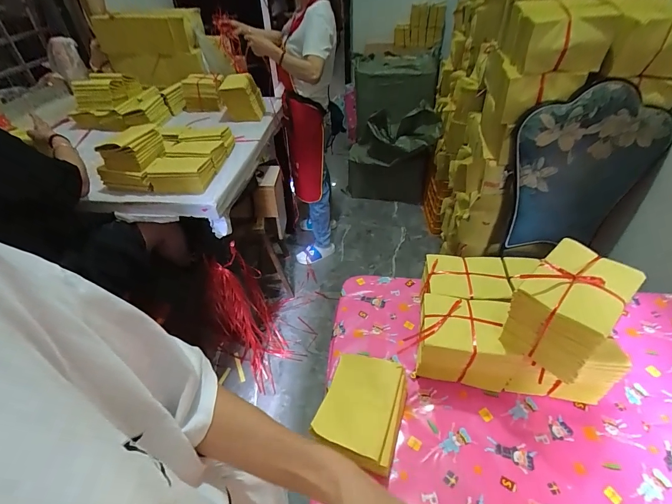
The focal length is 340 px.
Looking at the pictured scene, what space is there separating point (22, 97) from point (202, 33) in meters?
0.94

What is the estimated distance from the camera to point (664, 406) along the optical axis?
24.24 inches

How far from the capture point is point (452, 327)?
606 millimetres

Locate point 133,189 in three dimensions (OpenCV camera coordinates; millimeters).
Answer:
(-646, -200, 1074)

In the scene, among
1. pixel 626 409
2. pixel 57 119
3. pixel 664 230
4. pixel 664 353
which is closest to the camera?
pixel 626 409

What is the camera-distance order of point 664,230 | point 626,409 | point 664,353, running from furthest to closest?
1. point 664,230
2. point 664,353
3. point 626,409

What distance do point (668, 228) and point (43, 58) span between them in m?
2.98

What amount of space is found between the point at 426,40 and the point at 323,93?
4.171 ft

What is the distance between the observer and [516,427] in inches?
23.57

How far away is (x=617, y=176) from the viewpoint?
109.4 centimetres

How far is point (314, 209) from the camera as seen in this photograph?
1.81 m

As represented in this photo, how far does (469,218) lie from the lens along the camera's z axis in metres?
1.49

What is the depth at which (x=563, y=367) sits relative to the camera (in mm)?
510

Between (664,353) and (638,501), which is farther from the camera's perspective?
(664,353)

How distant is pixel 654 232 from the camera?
139.6 centimetres

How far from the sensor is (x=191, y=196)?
1.07 metres

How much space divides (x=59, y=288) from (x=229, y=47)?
2.28 meters

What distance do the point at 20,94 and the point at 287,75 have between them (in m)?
1.23

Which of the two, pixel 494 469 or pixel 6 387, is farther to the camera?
pixel 494 469

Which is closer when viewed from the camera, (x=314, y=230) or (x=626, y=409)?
(x=626, y=409)

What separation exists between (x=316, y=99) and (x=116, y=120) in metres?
0.91

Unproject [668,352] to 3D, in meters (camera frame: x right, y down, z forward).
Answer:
(0.677, 0.206, 0.689)

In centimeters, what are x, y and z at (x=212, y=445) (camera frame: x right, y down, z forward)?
(-12.5, 19.6, 34.2)
